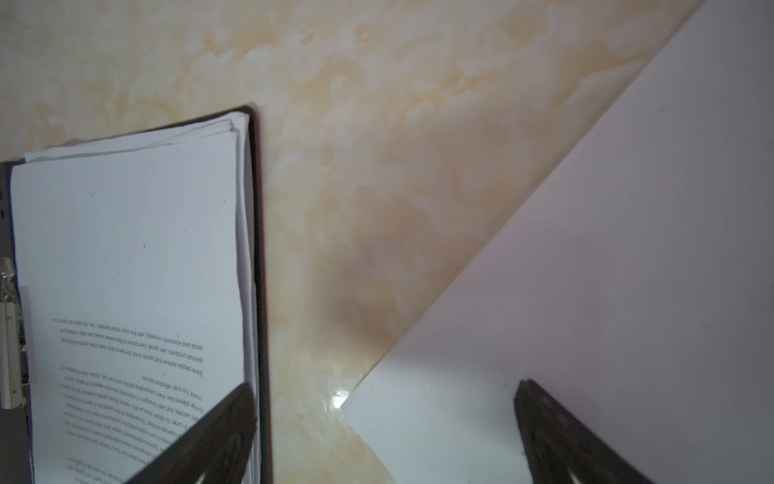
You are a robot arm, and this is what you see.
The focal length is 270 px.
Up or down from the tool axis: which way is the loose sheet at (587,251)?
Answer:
up
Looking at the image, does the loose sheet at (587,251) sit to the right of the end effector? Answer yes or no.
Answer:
yes
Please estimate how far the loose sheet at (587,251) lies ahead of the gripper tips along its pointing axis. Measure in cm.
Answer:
1.7cm
